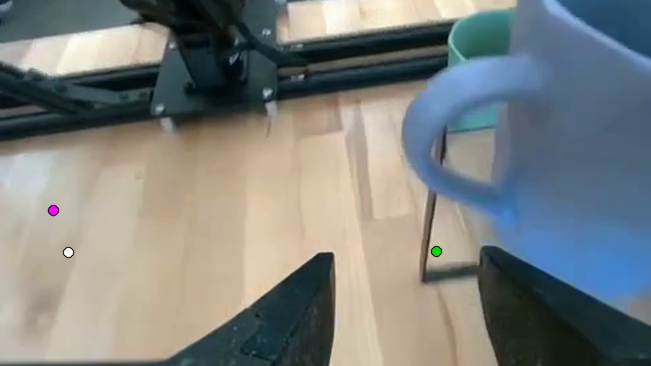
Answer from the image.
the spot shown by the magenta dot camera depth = 15.9in
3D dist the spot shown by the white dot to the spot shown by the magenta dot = 2.2in
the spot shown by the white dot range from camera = 14.6in
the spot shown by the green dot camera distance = 12.8in
